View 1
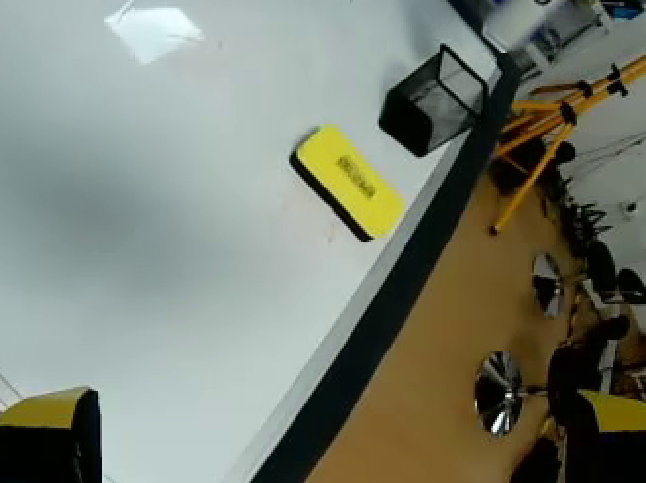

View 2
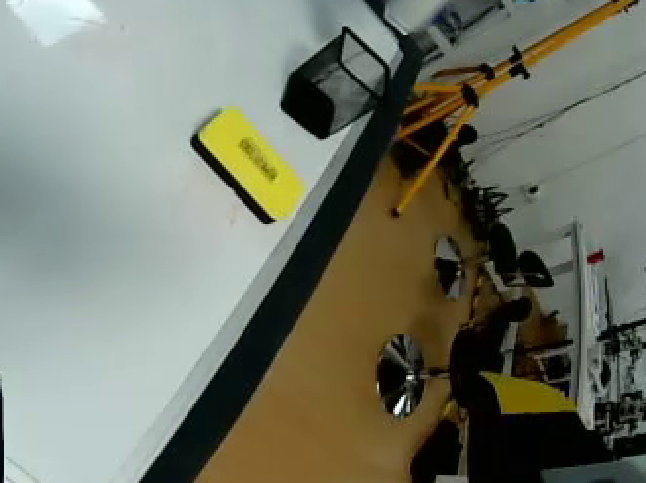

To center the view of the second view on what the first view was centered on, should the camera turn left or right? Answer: Left.
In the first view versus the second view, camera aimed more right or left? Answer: Left.
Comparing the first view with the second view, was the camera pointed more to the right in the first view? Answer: No.
